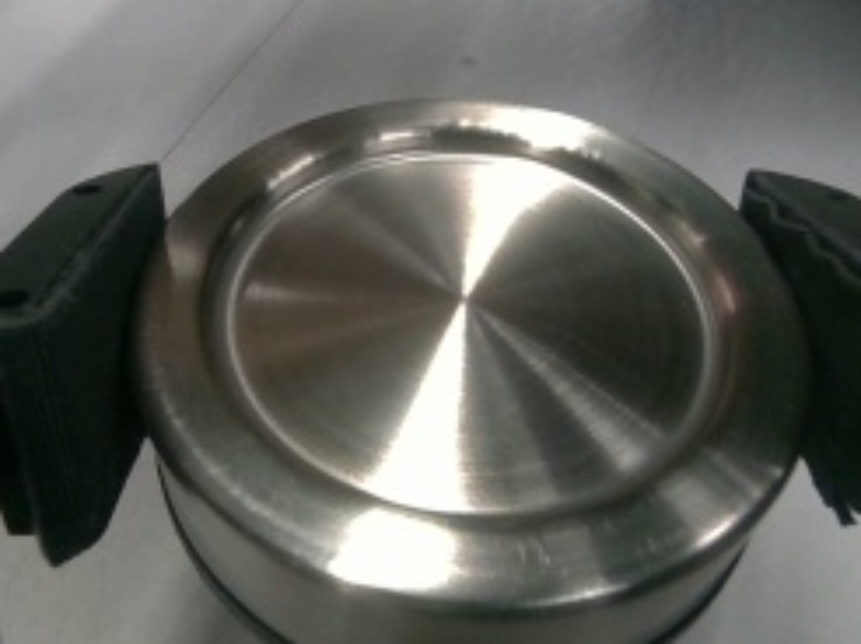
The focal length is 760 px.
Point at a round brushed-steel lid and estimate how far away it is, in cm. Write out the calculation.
Location: (470, 348)
Edges: (145, 397), (799, 397)
Apparent size = 799 − 145 = 654 px
True size ≈ 6.9 cm
Depth = focal length × true size ÷ apparent size = 760 × 6.9 ÷ 654 = 8.0 cm
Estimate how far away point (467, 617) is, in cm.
6.6
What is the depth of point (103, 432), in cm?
8.1
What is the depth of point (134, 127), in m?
0.169
